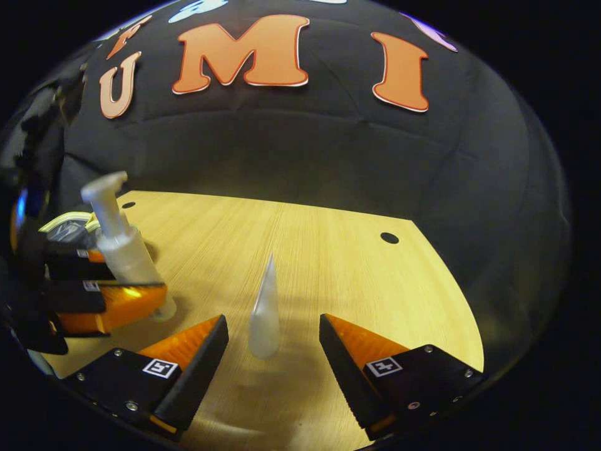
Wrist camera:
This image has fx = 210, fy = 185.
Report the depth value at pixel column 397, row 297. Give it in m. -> 0.327 m
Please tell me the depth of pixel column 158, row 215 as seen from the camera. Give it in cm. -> 47.0 cm
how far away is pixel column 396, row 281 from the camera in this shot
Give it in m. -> 0.367 m
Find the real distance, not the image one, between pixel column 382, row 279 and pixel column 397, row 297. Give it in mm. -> 56 mm
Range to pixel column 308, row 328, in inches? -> 10.3 in
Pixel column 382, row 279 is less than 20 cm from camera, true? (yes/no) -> no
